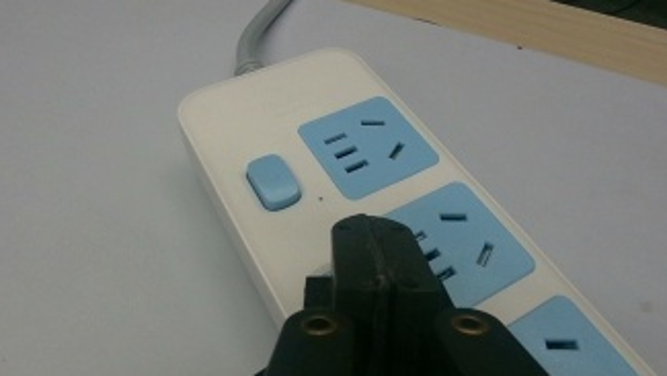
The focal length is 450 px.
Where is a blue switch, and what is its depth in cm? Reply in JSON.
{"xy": [273, 181], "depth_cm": 12.8}
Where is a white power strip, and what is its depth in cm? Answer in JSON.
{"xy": [335, 179], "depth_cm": 13.1}
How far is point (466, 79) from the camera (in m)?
0.21
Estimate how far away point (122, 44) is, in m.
0.21
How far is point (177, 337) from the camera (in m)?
0.14
